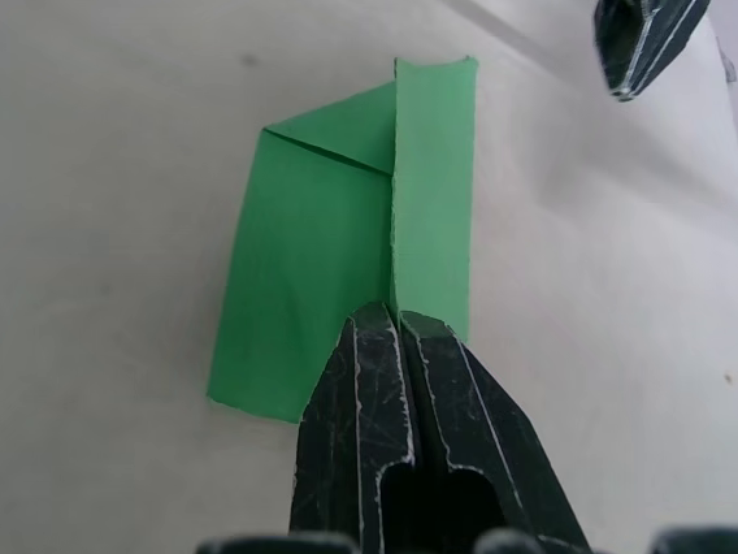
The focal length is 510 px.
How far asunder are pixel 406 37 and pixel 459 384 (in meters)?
0.141

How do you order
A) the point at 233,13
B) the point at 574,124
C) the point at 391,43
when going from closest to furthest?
the point at 233,13 → the point at 391,43 → the point at 574,124

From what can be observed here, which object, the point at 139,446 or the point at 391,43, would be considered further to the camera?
the point at 391,43

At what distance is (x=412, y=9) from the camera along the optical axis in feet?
0.588

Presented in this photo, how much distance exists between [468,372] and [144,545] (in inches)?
2.58

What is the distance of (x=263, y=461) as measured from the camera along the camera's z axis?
10.4cm

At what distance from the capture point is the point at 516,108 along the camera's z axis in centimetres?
19.2

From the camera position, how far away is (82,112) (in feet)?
0.354

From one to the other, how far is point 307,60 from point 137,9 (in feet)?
0.151

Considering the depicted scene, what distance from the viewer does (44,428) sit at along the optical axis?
0.088 metres

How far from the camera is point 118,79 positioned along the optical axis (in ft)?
0.375

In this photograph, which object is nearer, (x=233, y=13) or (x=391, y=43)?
(x=233, y=13)

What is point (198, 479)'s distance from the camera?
9.7cm

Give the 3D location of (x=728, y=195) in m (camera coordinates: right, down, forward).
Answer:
(0.191, -0.043, 0.271)

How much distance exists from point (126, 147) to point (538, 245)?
0.417 ft

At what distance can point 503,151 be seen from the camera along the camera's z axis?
0.584ft

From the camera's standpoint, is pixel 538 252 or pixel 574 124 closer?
pixel 538 252

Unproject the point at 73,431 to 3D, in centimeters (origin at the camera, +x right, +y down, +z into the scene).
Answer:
(-5.2, 2.7, 8.9)

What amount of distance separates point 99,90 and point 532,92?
0.517ft

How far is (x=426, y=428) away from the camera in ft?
0.210

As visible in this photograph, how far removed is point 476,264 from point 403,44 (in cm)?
7.9

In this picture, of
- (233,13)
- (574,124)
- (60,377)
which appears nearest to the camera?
(60,377)

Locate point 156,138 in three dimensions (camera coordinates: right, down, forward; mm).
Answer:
(-49, -32, 115)
